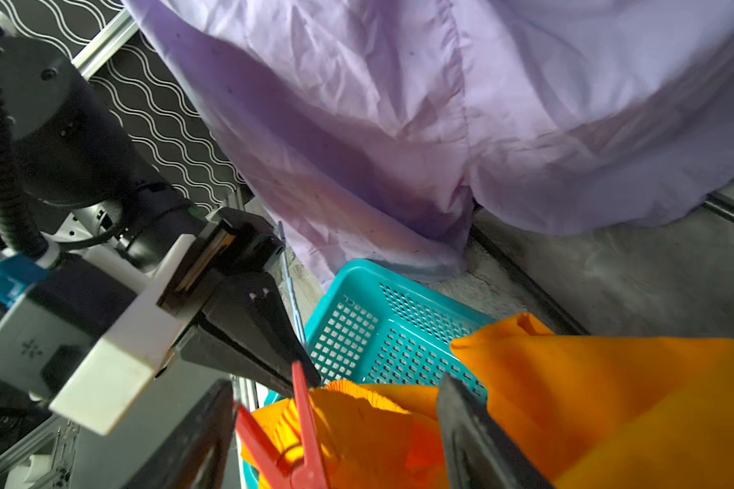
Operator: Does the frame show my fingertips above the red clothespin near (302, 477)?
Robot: Yes.
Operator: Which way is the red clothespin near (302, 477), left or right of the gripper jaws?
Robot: From what I can see, left.
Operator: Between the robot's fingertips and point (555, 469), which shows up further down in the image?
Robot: Point (555, 469) is further down in the image.
